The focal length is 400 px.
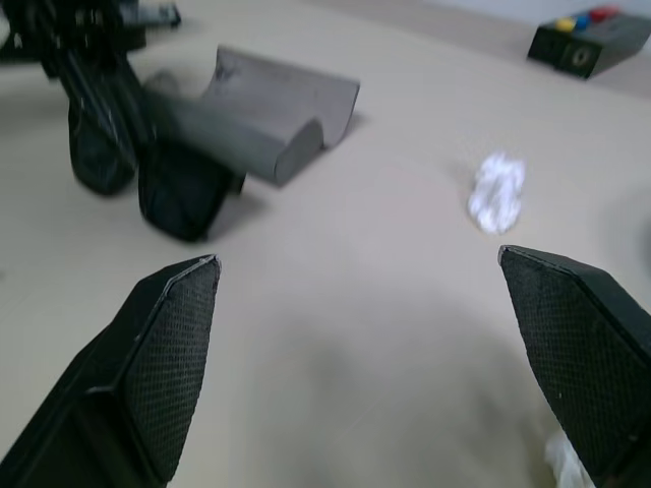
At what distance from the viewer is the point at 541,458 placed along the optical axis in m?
0.150

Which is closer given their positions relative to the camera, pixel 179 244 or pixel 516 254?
pixel 516 254

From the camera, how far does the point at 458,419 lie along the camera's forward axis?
0.156 meters

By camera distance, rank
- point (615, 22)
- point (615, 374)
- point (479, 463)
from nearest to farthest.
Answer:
point (615, 374) < point (479, 463) < point (615, 22)

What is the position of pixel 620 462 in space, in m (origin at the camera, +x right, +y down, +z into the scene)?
(0.045, 0.034, 0.061)

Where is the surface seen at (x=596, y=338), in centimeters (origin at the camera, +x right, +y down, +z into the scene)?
(4.5, 1.6, 6.6)

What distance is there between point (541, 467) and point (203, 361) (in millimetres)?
136

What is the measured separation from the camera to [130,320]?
65 millimetres

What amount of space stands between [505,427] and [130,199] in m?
0.239

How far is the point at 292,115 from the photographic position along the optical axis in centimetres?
32.3

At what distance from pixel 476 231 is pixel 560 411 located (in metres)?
0.180

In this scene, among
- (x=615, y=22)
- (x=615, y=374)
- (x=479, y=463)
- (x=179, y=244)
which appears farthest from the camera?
(x=615, y=22)

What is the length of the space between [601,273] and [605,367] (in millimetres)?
18

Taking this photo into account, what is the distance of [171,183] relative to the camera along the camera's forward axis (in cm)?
22.6

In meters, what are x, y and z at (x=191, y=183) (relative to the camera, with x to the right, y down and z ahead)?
(-0.074, -0.033, 0.226)

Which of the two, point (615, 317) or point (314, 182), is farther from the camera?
point (314, 182)

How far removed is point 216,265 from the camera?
0.096 meters

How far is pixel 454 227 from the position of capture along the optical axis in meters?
0.248

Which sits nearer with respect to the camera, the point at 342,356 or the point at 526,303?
the point at 526,303

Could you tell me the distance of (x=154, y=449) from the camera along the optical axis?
0.063m

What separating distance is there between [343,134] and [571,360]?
27.1 cm

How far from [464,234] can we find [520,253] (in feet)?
0.513

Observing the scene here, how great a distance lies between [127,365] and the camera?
58mm
